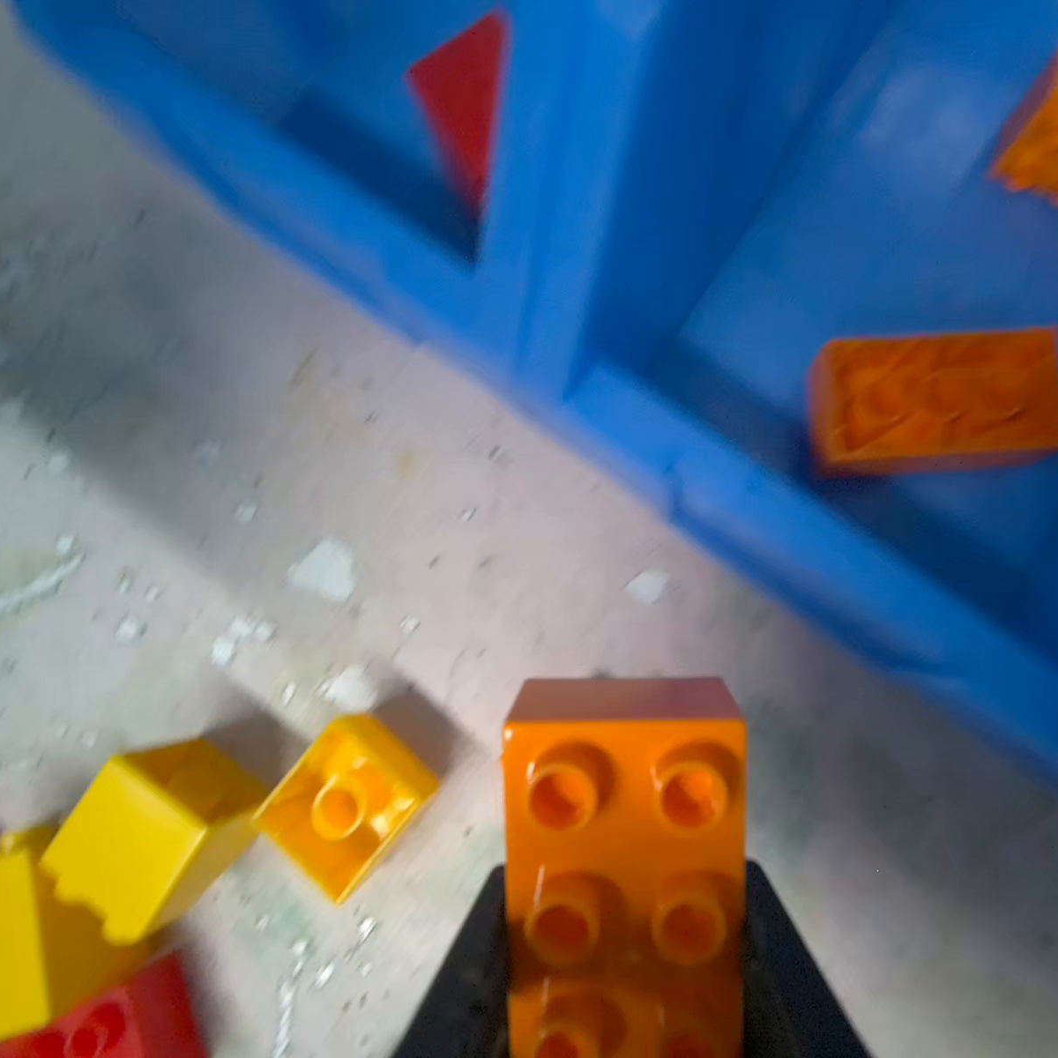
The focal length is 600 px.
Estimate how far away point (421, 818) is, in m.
0.174
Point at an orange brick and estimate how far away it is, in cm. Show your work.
Pixel: (625, 796)
Edges: (506, 868), (744, 868)
Apparent span = 744 − 506 = 238 px
True span ≈ 3.2 cm
Distance from the camera = focal length × true span ÷ apparent span = 600 × 3.2 ÷ 238 = 8.1 cm
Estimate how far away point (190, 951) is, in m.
0.170
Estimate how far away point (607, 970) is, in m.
0.078
